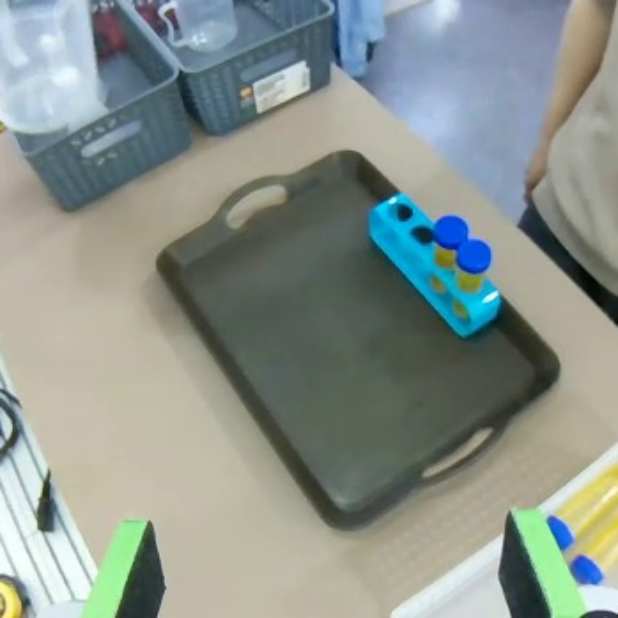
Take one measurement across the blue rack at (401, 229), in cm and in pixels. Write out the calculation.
Physical span ≈ 17.2 cm
Opposite edges: (377, 207), (487, 322)
Span in pixels = √((487 - 377)² + (322 - 207)²) = 159 px
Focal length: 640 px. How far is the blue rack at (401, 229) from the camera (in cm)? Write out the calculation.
Depth = focal length × physical span / span in pixels = 640 × 17.2 / 159 = 69.2 cm
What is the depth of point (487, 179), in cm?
195.7
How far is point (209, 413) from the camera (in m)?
0.660
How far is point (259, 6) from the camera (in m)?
0.965
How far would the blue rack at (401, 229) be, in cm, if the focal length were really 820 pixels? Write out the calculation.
Depth = focal length × physical span / span in pixels = 820 × 17.2 / 159 = 88.7 cm
